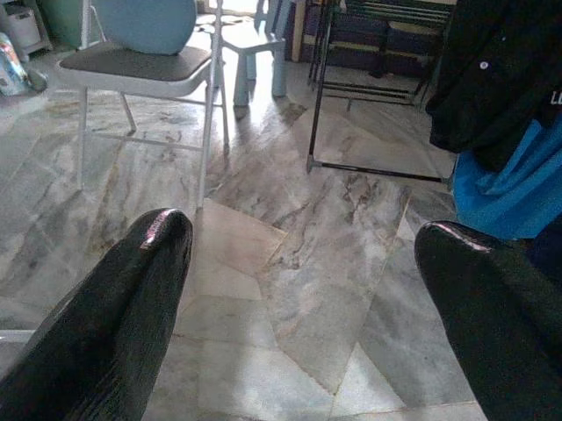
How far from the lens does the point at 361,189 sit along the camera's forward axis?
1287 millimetres

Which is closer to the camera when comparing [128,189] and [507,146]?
[507,146]

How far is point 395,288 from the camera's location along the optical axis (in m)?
0.977

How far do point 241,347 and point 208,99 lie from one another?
2.284 feet

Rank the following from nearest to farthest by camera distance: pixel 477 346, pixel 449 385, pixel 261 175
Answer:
pixel 477 346 < pixel 449 385 < pixel 261 175

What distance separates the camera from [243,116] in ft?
5.253

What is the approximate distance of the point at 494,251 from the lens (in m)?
0.074

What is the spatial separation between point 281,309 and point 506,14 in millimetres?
806

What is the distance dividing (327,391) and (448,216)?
0.757 metres

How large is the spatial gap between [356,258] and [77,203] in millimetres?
862

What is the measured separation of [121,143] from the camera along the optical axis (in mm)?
1349

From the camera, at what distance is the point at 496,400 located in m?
0.072

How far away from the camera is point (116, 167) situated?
1.238 metres

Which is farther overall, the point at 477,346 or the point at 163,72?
the point at 163,72

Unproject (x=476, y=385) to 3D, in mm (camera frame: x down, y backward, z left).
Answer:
(39, -78, -43)

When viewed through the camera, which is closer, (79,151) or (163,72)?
(163,72)

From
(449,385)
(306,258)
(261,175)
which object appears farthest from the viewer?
(261,175)

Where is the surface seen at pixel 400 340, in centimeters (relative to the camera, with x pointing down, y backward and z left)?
(31.9, -86.6, -28.9)

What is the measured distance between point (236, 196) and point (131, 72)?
18.90 inches

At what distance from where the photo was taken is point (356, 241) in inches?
43.14

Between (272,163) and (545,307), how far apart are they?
131.1 centimetres

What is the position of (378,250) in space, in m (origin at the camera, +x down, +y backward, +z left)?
(0.121, -1.076, -0.291)

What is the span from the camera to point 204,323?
85.1 centimetres
